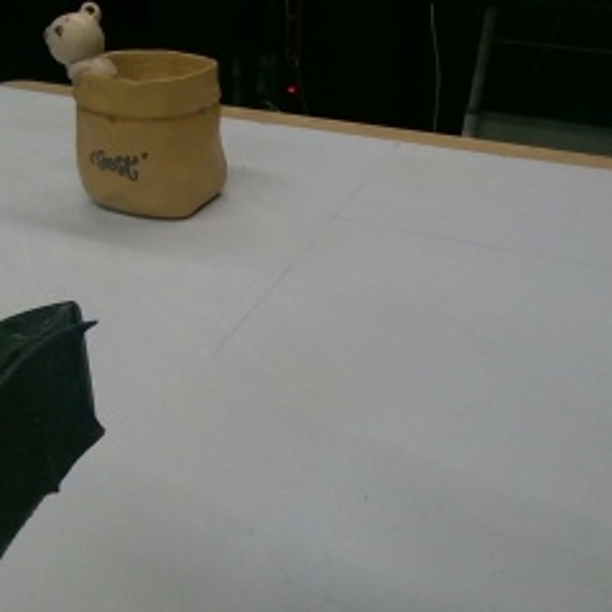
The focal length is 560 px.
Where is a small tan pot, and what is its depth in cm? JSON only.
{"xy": [149, 110], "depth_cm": 27.9}
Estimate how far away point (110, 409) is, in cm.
19.3
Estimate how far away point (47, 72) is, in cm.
144.4
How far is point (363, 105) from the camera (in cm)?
183.0
